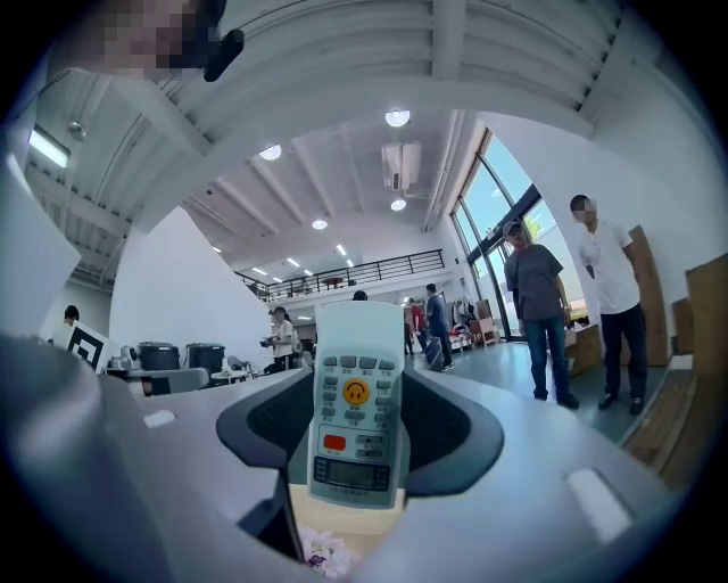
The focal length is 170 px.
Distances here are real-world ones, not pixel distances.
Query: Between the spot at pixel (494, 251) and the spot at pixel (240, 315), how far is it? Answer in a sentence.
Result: The distance separating the spot at pixel (240, 315) and the spot at pixel (494, 251) is roughly 6.31 meters.
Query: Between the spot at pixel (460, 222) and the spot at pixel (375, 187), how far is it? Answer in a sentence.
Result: The distance separating the spot at pixel (375, 187) and the spot at pixel (460, 222) is roughly 3.03 meters.
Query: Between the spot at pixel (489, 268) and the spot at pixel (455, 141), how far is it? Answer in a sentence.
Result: The distance separating the spot at pixel (455, 141) and the spot at pixel (489, 268) is roughly 3.11 meters.
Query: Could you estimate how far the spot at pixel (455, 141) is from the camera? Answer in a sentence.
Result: From the lens, the spot at pixel (455, 141) is about 2.85 meters away.
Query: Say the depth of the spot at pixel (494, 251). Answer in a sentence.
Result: The distance between the camera and the spot at pixel (494, 251) comes out to 3.55 meters.
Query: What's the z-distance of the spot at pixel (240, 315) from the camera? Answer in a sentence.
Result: Seen from the camera, the spot at pixel (240, 315) lies at a depth of 3.60 meters.
